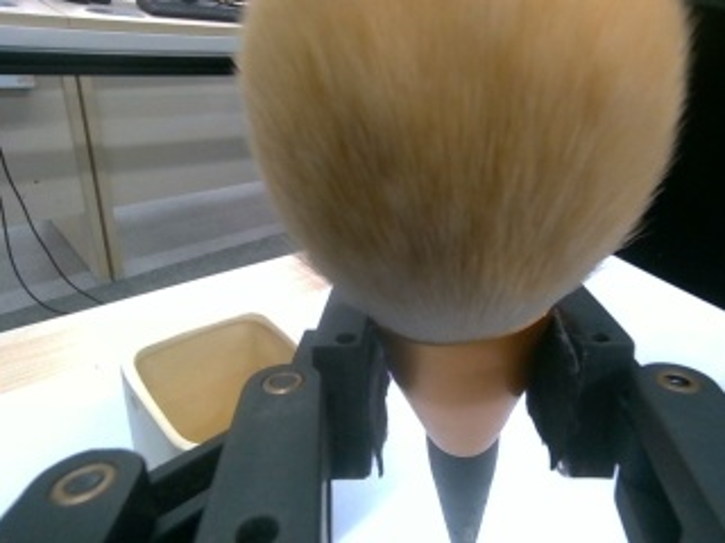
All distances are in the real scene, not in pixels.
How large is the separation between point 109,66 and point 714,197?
118.4cm

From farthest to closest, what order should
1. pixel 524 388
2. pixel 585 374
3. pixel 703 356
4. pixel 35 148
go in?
pixel 35 148
pixel 703 356
pixel 524 388
pixel 585 374

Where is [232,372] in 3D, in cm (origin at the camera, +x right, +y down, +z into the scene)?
(-7.6, 5.9, 29.6)

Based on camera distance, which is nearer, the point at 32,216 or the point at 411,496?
the point at 411,496

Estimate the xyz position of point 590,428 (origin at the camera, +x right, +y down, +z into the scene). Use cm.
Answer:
(3.6, 2.5, 7.5)

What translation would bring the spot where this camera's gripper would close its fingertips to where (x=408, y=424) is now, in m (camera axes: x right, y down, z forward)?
(0.016, 0.108, 0.256)

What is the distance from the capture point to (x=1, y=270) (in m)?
1.349

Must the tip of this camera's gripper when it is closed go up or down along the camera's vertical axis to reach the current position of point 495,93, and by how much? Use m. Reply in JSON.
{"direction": "up", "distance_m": 0.025}

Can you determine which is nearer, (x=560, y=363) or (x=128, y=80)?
(x=560, y=363)

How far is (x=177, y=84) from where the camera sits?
1.408 meters

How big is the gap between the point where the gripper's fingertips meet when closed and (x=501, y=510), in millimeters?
261

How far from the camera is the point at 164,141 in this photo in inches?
57.53

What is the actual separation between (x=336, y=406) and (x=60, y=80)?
1.408m

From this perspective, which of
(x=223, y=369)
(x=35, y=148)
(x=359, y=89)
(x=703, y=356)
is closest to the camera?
(x=359, y=89)

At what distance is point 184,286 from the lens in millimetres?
512

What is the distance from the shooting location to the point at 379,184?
55 mm

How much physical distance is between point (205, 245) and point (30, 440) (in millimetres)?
1508

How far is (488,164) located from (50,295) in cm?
164.5

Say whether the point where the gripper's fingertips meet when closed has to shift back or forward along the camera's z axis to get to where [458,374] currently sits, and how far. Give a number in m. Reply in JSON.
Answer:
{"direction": "back", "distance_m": 0.029}

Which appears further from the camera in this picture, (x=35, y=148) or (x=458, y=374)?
(x=35, y=148)

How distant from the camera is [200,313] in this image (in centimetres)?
46.9

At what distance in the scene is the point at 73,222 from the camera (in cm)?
141.9

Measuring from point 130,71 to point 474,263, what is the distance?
1.053m

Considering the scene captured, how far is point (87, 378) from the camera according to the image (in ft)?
1.219

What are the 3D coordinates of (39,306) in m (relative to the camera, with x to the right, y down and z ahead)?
(-0.871, 0.095, 1.409)

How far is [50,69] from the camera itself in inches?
33.99

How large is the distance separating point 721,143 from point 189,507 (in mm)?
1152
